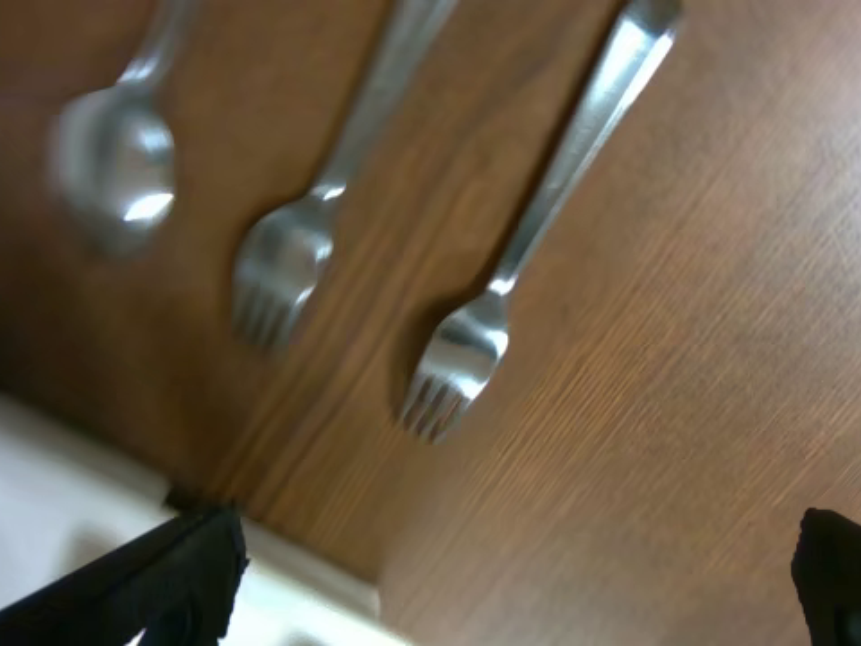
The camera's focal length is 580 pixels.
Prompt: Measuring how far the spoon at <113, 146> is from the thin metal utensil at <465, 350>, with the tape's end hooked on the thin metal utensil at <465, 350>, which way does the tape run across the photo: left or right?
Response: Left

Prompt: If the thin metal utensil at <465, 350> were turned to face the spoon at <113, 146>, would it be facing to the right or left in the photo?
Response: Left

Prompt: Compared with the spoon at <113, 146>, does the handle at <639, 42> have more room between it and the photo's bottom edge?
Response: Yes

